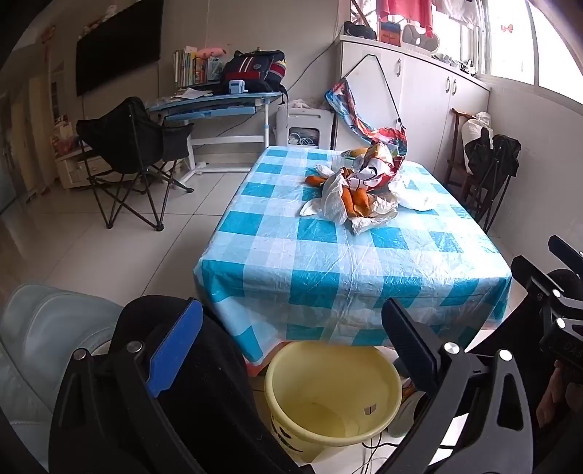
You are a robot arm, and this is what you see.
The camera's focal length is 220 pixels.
camera-nearest of the spot at (221,92) and the spot at (437,268): The spot at (437,268)
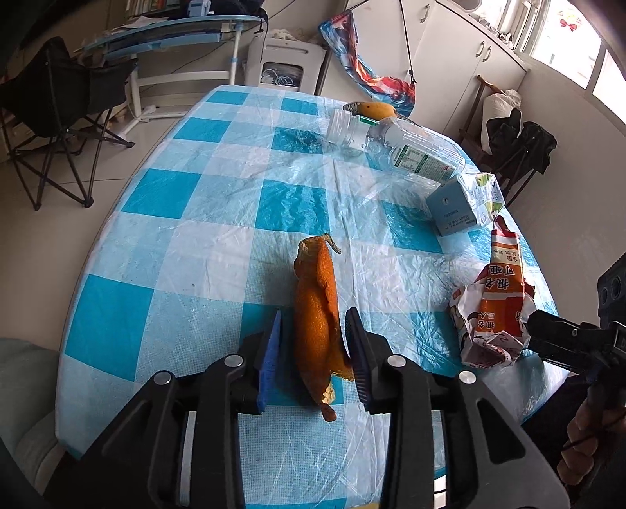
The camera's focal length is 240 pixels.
camera-nearest of the spot at (310,221) and the spot at (245,313): The spot at (245,313)
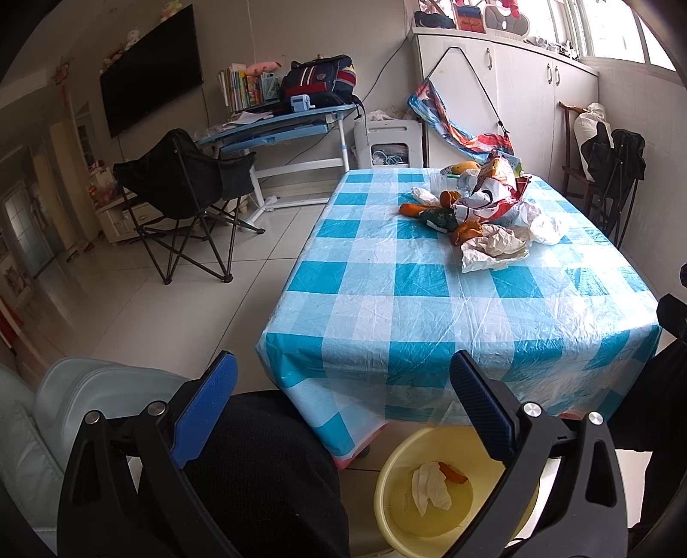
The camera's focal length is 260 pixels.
camera-nearest of the spot at (469,210) and the spot at (415,86): The spot at (469,210)
